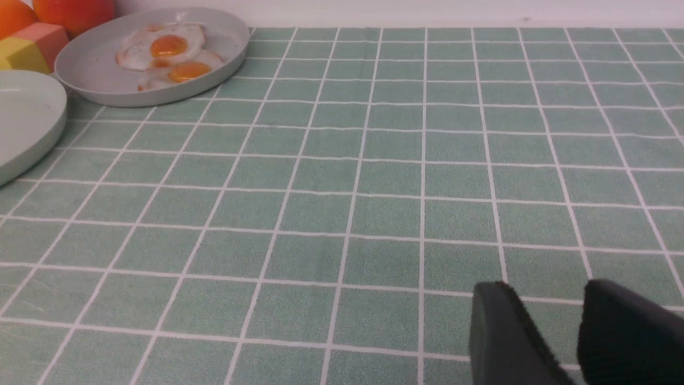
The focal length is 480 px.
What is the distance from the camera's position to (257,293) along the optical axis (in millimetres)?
285

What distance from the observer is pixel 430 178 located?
35.2 centimetres

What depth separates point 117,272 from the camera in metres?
0.302

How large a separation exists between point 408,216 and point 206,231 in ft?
0.446

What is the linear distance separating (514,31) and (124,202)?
0.420 metres

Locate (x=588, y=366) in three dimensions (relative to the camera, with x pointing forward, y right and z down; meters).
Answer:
(0.109, 0.053, 0.037)

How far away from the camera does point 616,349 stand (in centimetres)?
9.4

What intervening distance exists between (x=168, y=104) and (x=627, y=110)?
1.308ft

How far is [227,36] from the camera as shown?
529mm

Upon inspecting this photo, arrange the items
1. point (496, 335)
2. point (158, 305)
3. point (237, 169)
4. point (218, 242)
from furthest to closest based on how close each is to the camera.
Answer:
point (237, 169) > point (218, 242) > point (158, 305) > point (496, 335)

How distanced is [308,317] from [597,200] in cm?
20.9

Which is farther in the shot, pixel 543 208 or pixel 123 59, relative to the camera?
pixel 123 59

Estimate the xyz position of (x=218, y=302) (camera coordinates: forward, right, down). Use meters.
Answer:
(0.282, -0.078, 0.059)

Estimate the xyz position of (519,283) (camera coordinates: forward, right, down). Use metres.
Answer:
(0.282, 0.097, 0.047)

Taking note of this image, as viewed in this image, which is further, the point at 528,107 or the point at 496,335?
the point at 528,107

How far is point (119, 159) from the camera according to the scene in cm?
38.8

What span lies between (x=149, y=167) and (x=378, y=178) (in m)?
0.179

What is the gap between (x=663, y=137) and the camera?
376 millimetres

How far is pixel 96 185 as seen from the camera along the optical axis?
0.365m

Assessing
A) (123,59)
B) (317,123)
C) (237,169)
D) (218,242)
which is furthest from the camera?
(123,59)

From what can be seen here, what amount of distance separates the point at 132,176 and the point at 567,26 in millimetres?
460

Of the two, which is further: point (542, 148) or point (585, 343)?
point (542, 148)

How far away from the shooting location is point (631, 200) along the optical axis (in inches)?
12.88
